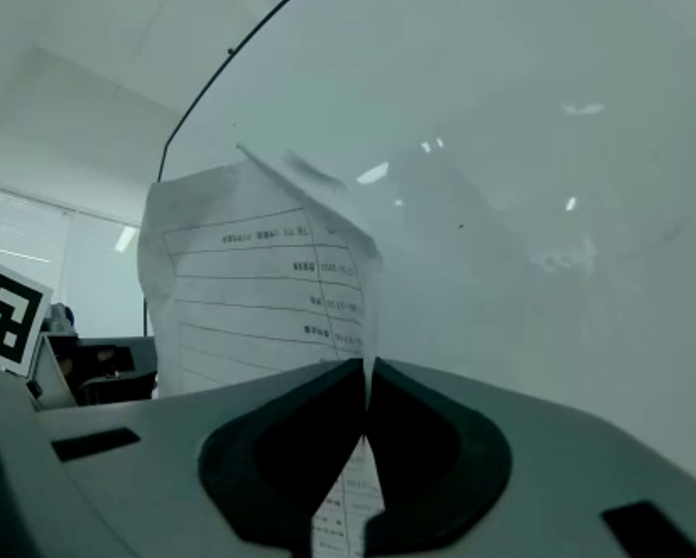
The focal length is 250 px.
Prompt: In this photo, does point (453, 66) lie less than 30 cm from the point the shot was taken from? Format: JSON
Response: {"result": true}

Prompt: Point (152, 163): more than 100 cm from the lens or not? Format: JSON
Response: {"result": true}

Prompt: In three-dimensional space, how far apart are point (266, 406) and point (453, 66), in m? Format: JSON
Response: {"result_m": 0.210}

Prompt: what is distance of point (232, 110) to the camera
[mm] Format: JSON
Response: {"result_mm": 331}

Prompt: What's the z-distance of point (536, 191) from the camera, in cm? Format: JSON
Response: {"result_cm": 10.2}

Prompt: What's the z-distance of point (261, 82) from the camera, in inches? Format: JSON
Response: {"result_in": 11.3}

